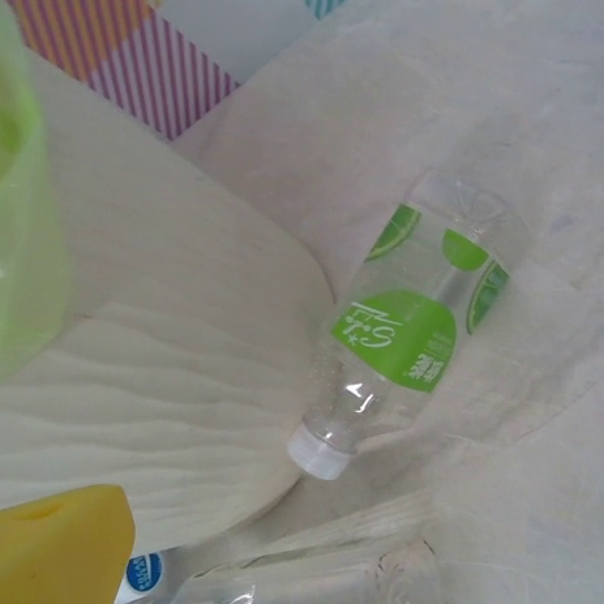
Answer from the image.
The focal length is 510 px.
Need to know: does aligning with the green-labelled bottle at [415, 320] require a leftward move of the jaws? No
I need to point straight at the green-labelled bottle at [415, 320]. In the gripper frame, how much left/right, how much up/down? Move the gripper 0.015 meters right and 0.030 meters down.
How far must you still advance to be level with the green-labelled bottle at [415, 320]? Looks like 0.136 meters.
